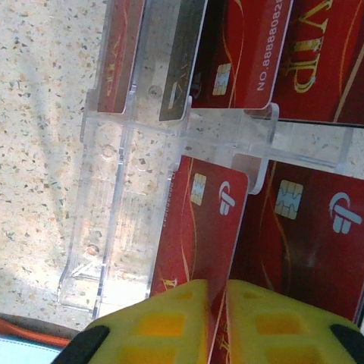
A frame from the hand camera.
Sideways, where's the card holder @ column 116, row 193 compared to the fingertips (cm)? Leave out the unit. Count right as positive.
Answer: -6.0
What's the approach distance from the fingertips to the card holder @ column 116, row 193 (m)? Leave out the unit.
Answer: 0.089
